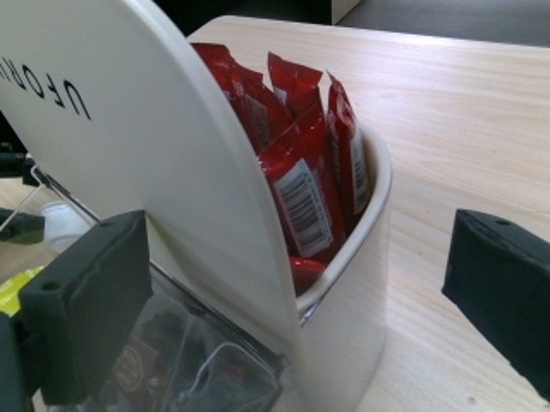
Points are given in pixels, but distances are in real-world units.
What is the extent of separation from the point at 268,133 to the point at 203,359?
0.080 m

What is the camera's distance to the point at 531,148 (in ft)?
0.903

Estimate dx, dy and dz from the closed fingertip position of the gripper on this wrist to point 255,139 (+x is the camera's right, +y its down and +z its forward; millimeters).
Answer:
(-13, -33, 28)

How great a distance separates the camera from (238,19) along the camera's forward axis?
54.4cm

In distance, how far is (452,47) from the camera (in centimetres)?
37.6

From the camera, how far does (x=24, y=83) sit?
3.61 inches

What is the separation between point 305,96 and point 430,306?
0.521ft

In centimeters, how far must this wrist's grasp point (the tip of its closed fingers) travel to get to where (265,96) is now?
4.7

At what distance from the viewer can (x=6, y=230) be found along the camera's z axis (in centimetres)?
24.4

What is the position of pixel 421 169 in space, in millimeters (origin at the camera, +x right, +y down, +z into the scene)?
(112, -28, 286)

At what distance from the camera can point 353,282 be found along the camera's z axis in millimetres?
115

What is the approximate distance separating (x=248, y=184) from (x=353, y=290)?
71 mm

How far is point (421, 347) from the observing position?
20.5cm

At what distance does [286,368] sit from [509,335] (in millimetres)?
50

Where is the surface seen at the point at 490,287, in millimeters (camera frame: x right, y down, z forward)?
(47, 18, 82)

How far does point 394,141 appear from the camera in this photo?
0.312 metres

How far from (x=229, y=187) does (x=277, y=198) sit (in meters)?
0.039

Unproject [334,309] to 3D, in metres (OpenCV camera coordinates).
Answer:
(0.017, 0.030, 0.107)

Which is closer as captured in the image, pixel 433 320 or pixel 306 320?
pixel 306 320

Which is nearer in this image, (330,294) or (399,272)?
(330,294)

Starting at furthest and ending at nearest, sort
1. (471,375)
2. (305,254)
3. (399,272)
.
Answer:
(399,272)
(471,375)
(305,254)

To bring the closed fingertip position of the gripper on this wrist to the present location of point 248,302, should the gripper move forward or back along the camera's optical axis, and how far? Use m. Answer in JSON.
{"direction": "back", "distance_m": 0.024}

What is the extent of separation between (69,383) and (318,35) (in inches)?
18.51

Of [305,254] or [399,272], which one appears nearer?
[305,254]

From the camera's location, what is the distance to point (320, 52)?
1.413ft

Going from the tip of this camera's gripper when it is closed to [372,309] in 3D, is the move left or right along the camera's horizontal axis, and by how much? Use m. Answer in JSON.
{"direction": "right", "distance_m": 0.032}

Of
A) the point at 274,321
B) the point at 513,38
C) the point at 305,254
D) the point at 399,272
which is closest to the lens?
the point at 274,321
